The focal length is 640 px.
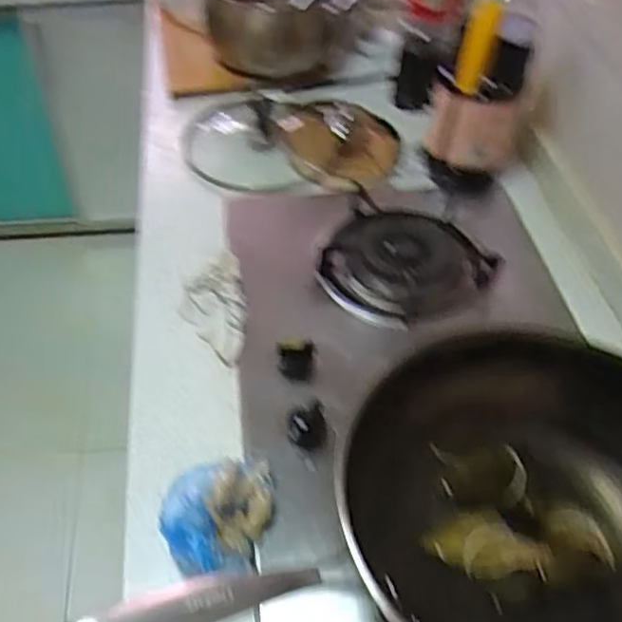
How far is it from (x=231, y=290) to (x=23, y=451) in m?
0.964

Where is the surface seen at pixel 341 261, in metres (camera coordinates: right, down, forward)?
(0.036, -0.060, 0.814)

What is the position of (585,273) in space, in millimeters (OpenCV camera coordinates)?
(374, -48, 927)

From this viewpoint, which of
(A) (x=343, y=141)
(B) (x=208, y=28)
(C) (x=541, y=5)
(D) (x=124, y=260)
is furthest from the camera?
(D) (x=124, y=260)

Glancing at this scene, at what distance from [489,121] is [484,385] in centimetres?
44.6

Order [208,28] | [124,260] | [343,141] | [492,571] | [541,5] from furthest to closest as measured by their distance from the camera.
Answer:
[124,260] > [208,28] > [343,141] > [541,5] > [492,571]

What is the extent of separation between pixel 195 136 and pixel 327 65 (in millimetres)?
249

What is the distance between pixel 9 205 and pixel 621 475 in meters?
1.811

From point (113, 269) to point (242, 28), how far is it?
100.7 centimetres

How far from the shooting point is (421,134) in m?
1.116

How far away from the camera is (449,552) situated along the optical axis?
505 millimetres

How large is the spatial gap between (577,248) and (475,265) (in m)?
0.211

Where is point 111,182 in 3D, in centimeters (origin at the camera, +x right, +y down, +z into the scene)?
(-57.6, -36.5, 182.0)

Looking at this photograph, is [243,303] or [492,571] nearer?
[492,571]

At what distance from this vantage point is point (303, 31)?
1.087 m

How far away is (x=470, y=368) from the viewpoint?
594 millimetres

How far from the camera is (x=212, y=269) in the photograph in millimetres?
810

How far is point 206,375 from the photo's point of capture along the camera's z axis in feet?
2.329

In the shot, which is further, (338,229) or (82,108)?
(82,108)

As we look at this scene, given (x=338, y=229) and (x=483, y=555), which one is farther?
(x=338, y=229)

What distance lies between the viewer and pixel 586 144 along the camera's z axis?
930 mm

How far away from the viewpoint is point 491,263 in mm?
798

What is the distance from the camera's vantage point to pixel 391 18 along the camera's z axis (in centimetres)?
115.0
